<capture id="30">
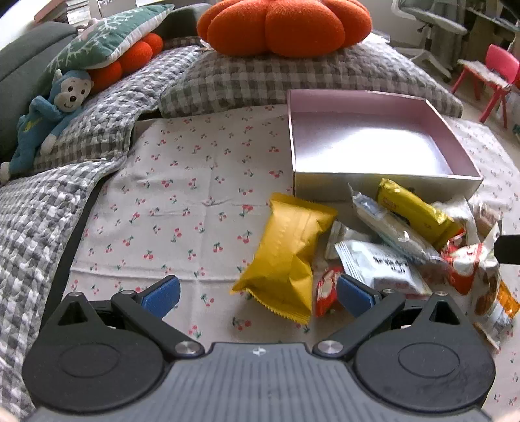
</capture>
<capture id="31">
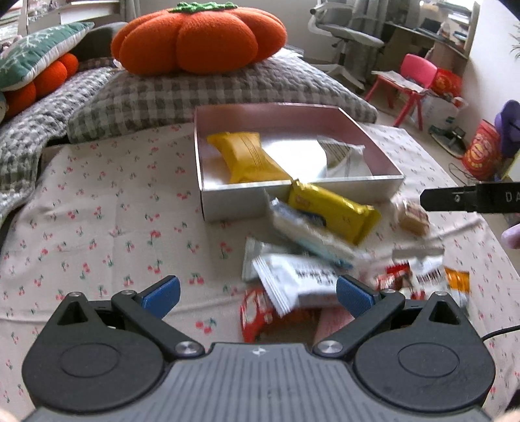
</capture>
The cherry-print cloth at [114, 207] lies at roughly 254 millimetres from the camera.
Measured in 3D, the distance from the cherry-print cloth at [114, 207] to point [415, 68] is 1843 millimetres.
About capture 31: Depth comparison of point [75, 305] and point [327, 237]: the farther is point [327, 237].
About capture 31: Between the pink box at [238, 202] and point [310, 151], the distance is 175 millimetres.
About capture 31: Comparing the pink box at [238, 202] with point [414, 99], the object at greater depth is point [414, 99].
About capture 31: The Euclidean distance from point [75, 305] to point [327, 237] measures 183 millimetres.
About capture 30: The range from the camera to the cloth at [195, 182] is 312 millimetres.
